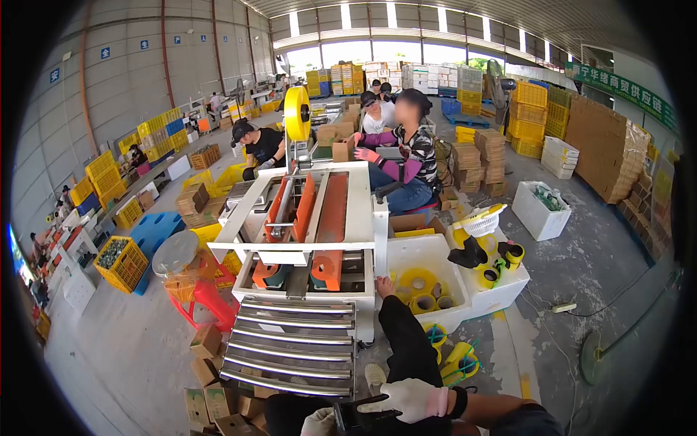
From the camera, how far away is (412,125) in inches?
54.09

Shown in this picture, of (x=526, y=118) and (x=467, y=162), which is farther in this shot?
(x=526, y=118)

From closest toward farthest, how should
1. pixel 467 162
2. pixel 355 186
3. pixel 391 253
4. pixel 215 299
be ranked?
pixel 355 186 < pixel 215 299 < pixel 391 253 < pixel 467 162

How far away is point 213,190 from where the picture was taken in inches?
79.81

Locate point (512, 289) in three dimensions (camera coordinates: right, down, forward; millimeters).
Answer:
(862, 420, 907)

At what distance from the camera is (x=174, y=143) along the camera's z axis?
13.552ft

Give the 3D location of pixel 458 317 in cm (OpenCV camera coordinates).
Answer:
(50.7, 50.2, 88.0)

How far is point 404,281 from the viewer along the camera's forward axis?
1255 millimetres

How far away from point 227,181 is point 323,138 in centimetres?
119.0

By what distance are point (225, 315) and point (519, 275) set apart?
1602mm

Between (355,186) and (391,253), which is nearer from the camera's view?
(355,186)

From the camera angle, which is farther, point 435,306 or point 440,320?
point 435,306

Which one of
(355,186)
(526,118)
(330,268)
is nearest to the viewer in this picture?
(330,268)

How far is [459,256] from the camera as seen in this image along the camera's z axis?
1028mm

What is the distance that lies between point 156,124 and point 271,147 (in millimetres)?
4683

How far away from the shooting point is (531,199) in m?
1.549

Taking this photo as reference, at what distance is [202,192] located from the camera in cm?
171.3

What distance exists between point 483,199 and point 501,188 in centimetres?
29.8

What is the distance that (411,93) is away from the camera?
134.2cm

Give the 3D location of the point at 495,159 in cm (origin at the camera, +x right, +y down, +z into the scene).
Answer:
(144.0, -52.0, 185.1)

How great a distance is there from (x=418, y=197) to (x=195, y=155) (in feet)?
15.121

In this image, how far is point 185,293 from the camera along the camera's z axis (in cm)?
83.9

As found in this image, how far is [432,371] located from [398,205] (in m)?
1.169
